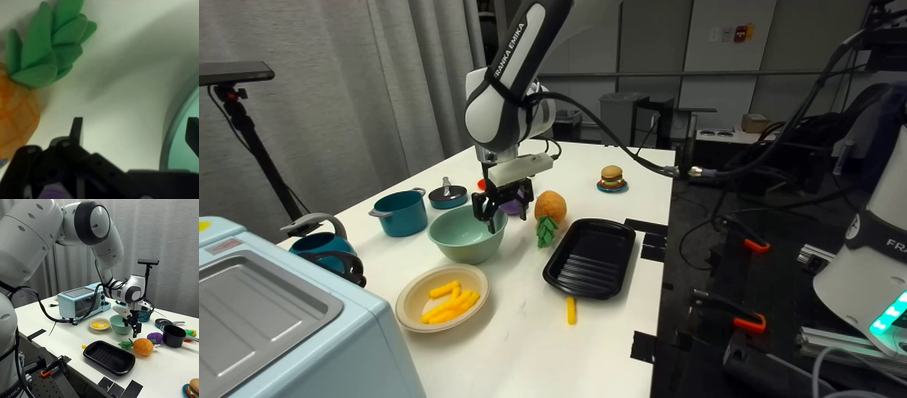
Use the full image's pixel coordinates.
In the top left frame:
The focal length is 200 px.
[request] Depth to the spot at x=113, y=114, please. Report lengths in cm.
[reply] 20.2 centimeters
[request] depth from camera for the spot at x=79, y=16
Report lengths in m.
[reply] 0.145 meters
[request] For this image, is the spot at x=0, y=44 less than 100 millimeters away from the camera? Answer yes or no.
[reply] no
